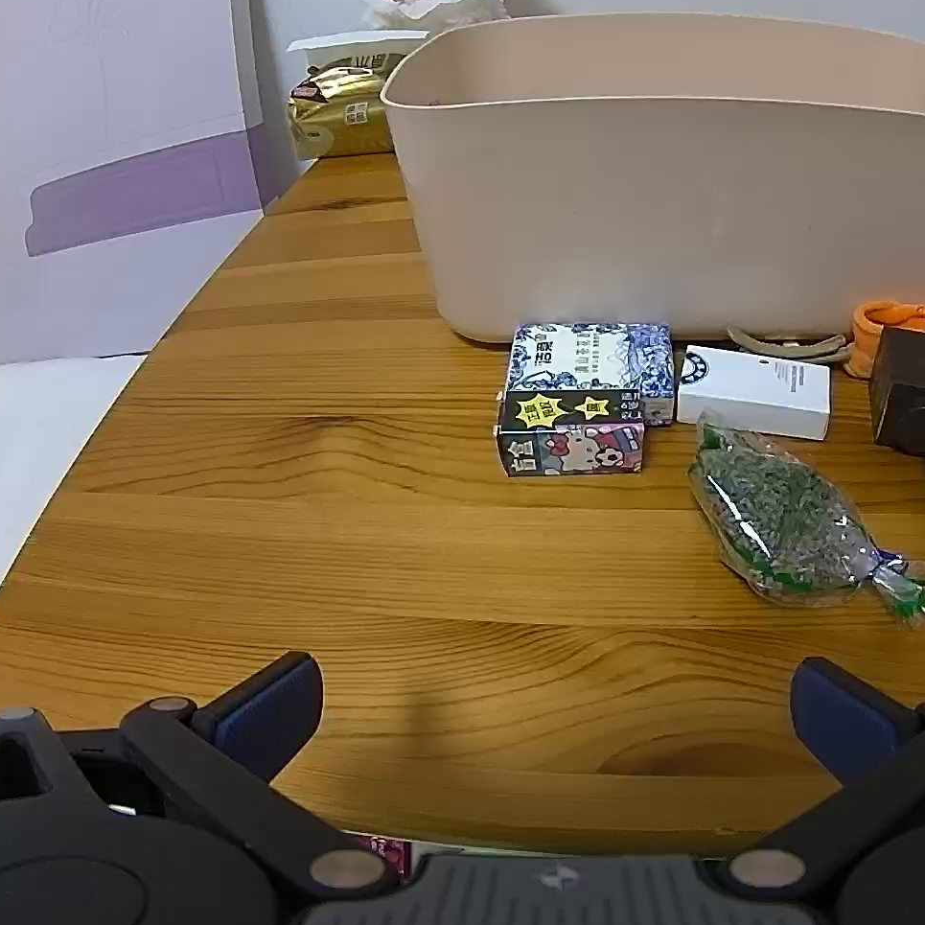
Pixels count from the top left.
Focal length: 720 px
Is the orange scrunchie near <874, 315> closer to the image's right edge than to its left edge? Answer in JSON. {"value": "yes"}
Say someone nudges the orange scrunchie near <874, 315> straight toward the middle of the picture. Would it slide left or right? Answer in JSON. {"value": "left"}
